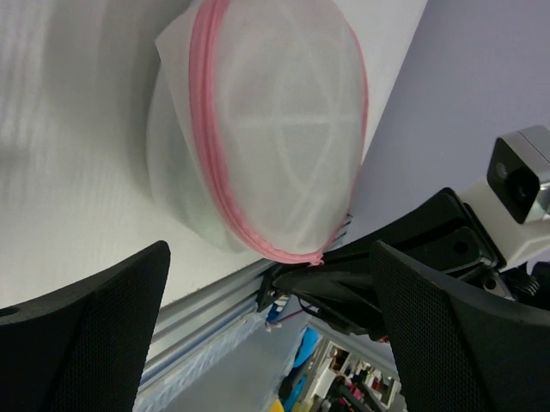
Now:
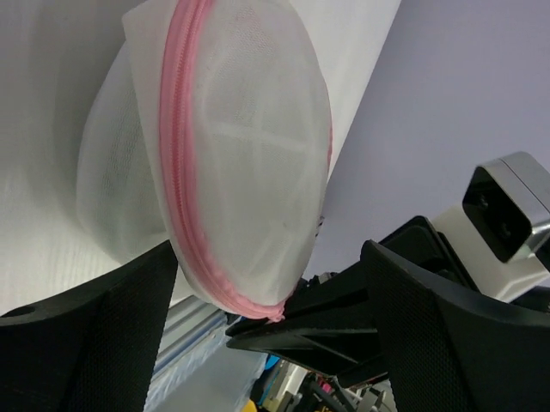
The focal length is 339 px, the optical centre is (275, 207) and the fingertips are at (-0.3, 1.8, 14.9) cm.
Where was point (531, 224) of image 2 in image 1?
[540, 181]
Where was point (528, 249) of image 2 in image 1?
[542, 209]
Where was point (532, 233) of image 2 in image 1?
[540, 189]
